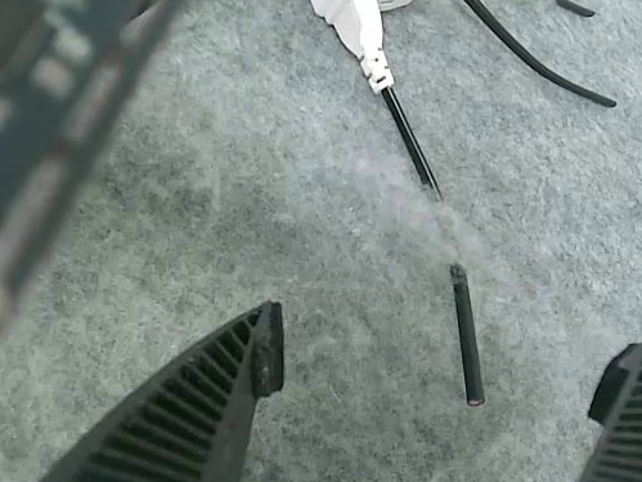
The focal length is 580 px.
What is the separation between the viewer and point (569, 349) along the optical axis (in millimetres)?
225

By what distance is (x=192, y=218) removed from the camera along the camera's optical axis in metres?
0.178

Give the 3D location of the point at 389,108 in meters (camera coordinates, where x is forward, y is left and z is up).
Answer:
(0.226, -0.027, 0.052)

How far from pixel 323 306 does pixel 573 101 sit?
0.583ft

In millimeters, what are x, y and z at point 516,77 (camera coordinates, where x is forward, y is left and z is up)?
(267, -91, 76)

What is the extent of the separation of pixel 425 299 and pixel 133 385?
10.0cm

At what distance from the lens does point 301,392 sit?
17.5 centimetres

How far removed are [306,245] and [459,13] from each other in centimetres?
14.8

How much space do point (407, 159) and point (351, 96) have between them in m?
0.032

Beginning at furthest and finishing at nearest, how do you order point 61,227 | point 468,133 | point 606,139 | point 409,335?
point 606,139 > point 468,133 > point 409,335 > point 61,227

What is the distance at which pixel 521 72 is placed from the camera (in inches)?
10.62

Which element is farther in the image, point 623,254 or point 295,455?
point 623,254

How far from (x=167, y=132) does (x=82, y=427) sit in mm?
89

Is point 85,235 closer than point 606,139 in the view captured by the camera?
Yes

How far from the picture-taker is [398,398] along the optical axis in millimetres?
187

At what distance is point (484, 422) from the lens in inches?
7.79

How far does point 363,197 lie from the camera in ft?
0.679

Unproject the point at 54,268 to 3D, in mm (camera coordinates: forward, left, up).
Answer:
(158, 71, -7)

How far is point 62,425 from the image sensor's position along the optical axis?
148mm

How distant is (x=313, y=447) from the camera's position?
171mm

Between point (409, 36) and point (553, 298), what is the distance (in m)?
0.125

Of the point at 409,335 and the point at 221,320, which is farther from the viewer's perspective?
the point at 409,335

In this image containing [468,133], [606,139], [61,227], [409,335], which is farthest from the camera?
[606,139]
